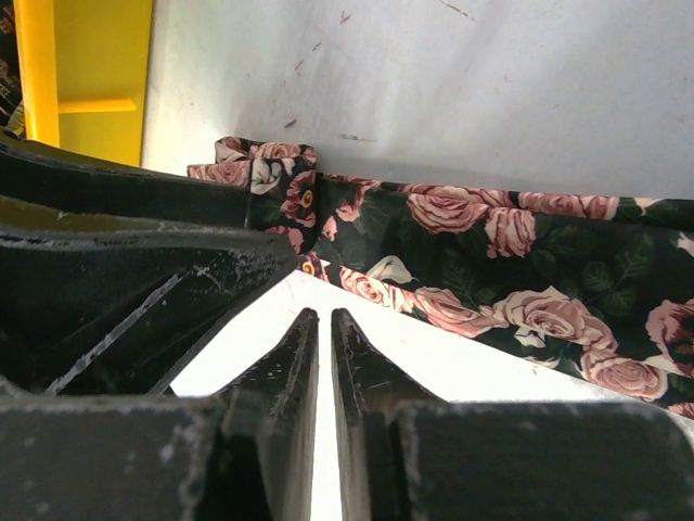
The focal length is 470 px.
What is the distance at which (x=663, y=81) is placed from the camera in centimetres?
10.0

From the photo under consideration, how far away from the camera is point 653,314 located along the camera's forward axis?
0.334 feet

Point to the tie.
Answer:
[534, 262]

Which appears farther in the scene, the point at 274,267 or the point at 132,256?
the point at 274,267

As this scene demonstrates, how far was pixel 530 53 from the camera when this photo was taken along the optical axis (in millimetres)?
116

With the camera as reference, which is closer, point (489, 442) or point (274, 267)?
point (489, 442)

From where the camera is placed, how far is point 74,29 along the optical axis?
198mm

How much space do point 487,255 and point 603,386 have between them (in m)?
0.044

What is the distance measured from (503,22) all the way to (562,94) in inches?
0.94

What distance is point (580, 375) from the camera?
0.404 ft

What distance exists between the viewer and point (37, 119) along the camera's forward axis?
0.673 ft

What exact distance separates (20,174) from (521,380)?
6.16 inches

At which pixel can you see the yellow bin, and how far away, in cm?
(82, 65), 21.1 cm

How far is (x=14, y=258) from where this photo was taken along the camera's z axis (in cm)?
10.0

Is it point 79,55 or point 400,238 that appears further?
point 79,55

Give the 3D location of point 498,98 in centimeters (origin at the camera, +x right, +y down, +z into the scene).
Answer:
(4.0, -4.3, 12.5)

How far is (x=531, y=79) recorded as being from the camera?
11.8 centimetres

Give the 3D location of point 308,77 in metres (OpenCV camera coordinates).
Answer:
(-0.014, -0.066, 0.168)

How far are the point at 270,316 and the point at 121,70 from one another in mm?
144
